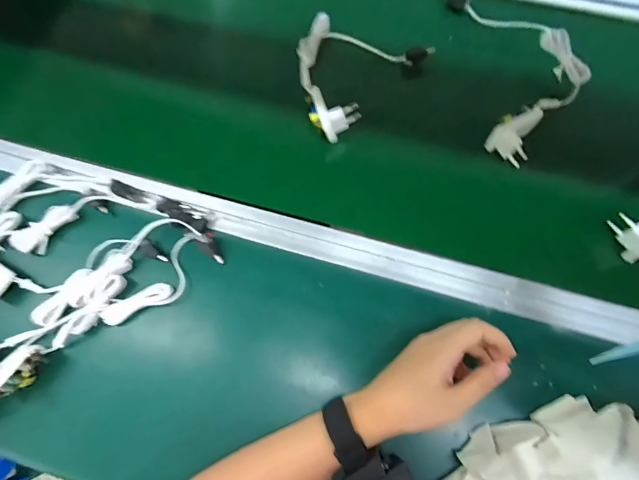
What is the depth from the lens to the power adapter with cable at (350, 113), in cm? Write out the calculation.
Edges: (329, 143), (433, 47)
Actual span parallel to the image plane ≈ 18.5 cm
Apparent span = sqrt((433 - 329)^2 + (143 - 47)^2) = 142 px
Focal length ≈ 340 px
Distance = focal length * actual span / apparent span = 340 * 18.5 / 142 = 44.3 cm
